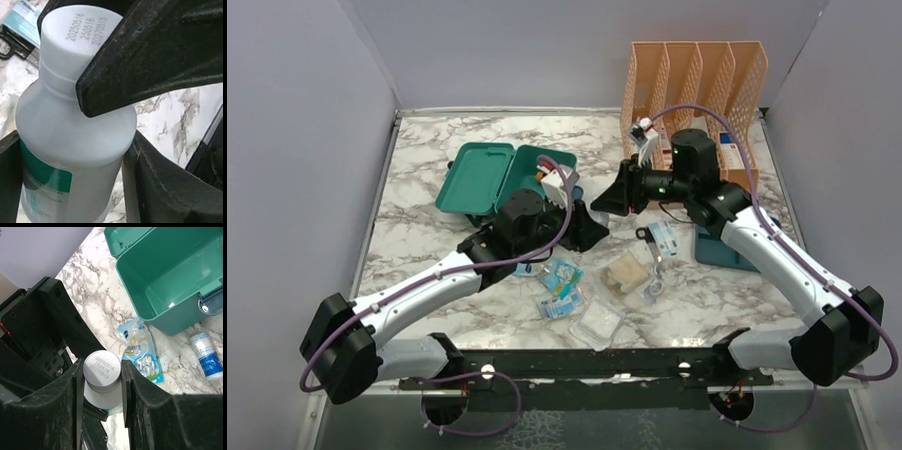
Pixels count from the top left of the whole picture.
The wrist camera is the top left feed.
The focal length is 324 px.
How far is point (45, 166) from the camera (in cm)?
11.4
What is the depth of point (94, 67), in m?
0.085
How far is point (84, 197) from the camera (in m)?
0.126
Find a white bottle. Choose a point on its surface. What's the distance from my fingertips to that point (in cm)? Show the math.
Where the fingertips would meet: pixel (73, 136), depth ≈ 14.9 cm
White bottle: pixel (69, 133), depth ≈ 10.5 cm
Forward = object depth - fingertip depth = 10.5 - 14.9 = -4.4 cm
Right of the fingertips ≈ 0.1 cm
Down from the fingertips ≈ -0.6 cm
Total distance = sqrt(forward^2 + right^2 + down^2) = sqrt((-4.4)^2 + 0.1^2 + (-0.6)^2) = 4.4 cm
